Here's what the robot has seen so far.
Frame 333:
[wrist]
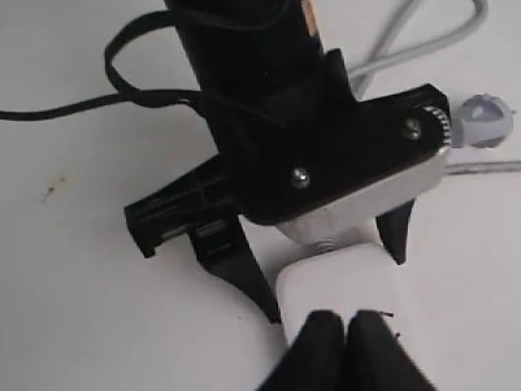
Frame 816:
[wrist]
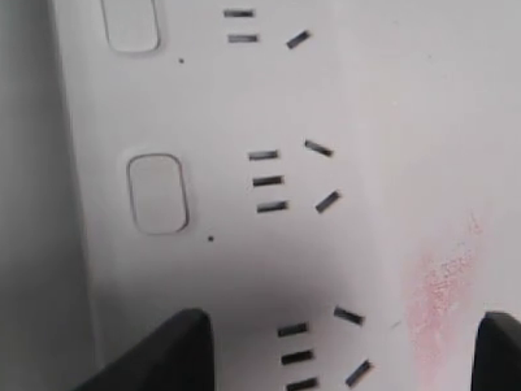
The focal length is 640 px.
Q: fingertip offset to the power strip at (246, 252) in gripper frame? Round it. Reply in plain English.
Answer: 2 centimetres left, 1 centimetre up and 4 centimetres forward from the fingertips.
